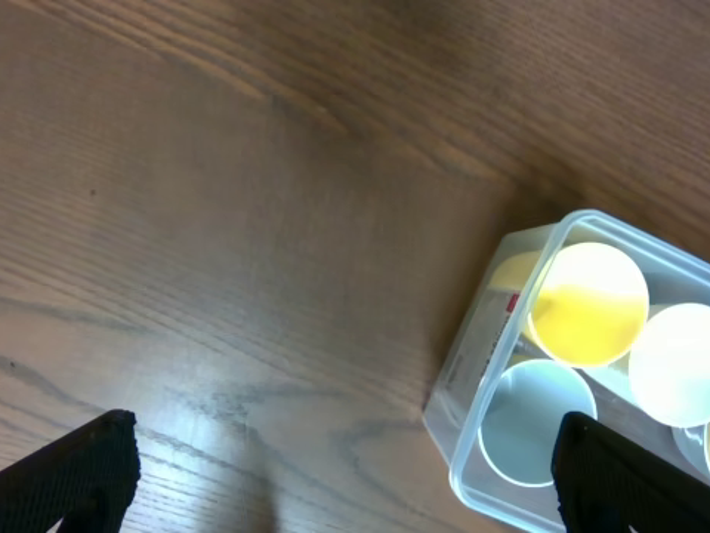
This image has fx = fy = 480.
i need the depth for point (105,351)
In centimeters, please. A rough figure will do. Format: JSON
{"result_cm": 33}
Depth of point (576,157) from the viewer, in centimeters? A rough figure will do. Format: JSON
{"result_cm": 38}
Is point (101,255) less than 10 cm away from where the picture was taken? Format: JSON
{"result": false}
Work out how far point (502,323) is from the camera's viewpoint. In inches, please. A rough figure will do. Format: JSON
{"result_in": 11}
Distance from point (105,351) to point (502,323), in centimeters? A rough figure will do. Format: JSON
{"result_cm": 27}
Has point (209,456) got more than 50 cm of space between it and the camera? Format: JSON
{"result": false}
